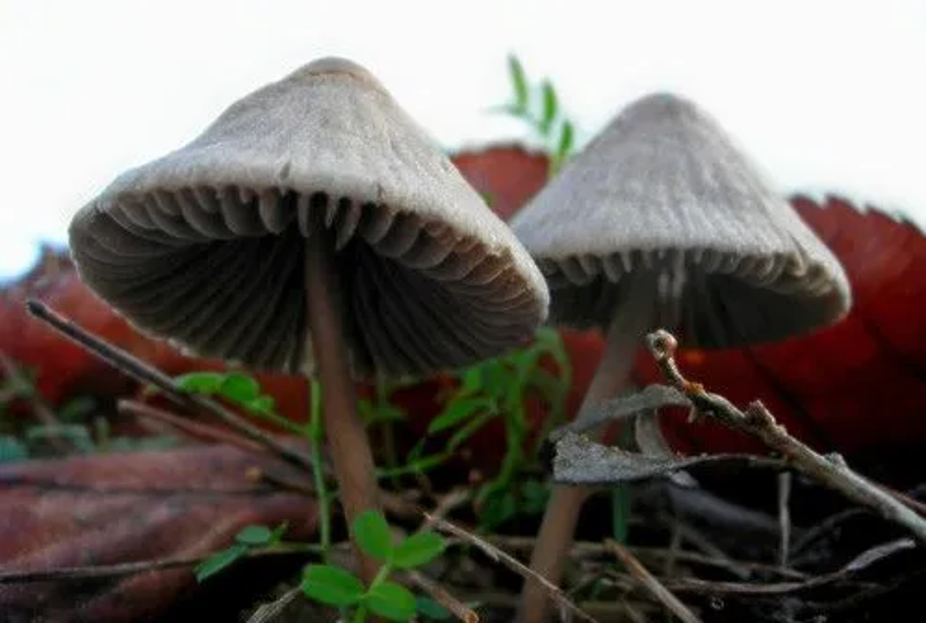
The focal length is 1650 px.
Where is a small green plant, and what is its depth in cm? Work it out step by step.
Location: (511, 408)
Edges: (479, 527), (540, 329)
Apparent size = sqrt((540 - 479)**2 + (527 - 329)**2) = 207 px
Actual size ~ 1.3 cm
Depth = focal length * actual size / apparent size = 1650 * 1.3 / 207 = 10.4 cm
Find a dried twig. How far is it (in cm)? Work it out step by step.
Location: (160, 381)
Edges: (26, 303), (308, 466)
Apparent size = sqrt((308 - 26)**2 + (466 - 303)**2) = 326 px
Actual size ~ 1.9 cm
Depth = focal length * actual size / apparent size = 1650 * 1.9 / 326 = 9.6 cm
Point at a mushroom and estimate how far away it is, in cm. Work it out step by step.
Location: (314, 251)
Edges: (99, 195), (544, 314)
Apparent size = sqrt((544 - 99)**2 + (314 - 195)**2) = 461 px
Actual size ~ 2.5 cm
Depth = focal length * actual size / apparent size = 1650 * 2.5 / 461 = 8.9 cm
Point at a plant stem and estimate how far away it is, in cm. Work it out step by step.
Location: (318, 466)
Edges: (312, 381), (327, 560)
Apparent size = sqrt((327 - 312)**2 + (560 - 381)**2) = 180 px
Actual size ~ 1.1 cm
Depth = focal length * actual size / apparent size = 1650 * 1.1 / 180 = 10.1 cm
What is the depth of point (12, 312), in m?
0.14
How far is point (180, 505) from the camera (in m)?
0.10
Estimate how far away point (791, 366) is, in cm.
11.3
